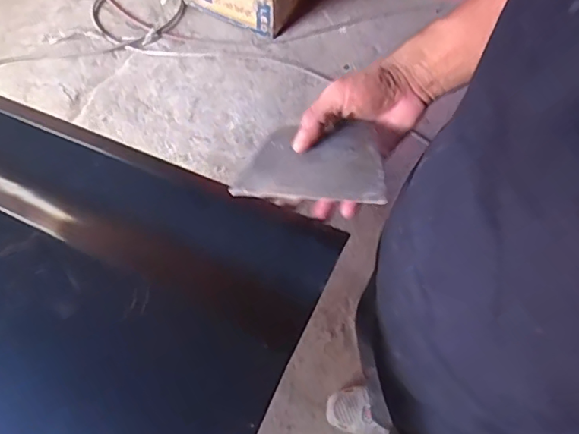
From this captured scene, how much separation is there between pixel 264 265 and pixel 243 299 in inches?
1.65

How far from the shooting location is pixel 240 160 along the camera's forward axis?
5.702 ft

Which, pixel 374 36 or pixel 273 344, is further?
pixel 374 36

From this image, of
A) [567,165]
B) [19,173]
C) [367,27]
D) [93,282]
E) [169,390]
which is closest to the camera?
[567,165]

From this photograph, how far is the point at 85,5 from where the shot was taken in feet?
6.91

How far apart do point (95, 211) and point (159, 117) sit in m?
1.39

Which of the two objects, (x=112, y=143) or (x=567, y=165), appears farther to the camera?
(x=112, y=143)

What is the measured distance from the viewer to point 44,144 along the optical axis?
0.57m

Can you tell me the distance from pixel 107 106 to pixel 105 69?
0.534 feet

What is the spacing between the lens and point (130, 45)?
1.97 meters

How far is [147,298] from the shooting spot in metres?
0.47

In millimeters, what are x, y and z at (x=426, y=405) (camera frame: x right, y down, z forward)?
(119, 164, 451)

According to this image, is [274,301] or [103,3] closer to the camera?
[274,301]

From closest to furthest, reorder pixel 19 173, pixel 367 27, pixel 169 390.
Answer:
pixel 169 390
pixel 19 173
pixel 367 27

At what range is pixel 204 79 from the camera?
6.216ft

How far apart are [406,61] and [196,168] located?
1.28 metres

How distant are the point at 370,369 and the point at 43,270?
2.387 ft

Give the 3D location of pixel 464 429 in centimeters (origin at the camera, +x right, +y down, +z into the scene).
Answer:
(14.2, 17.3, 42.2)

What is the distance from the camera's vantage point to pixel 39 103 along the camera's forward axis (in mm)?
1848

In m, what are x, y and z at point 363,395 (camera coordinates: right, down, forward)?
(0.184, 0.444, 1.290)

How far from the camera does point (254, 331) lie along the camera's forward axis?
1.509 ft

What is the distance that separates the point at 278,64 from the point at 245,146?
36.3 cm

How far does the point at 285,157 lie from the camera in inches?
19.71
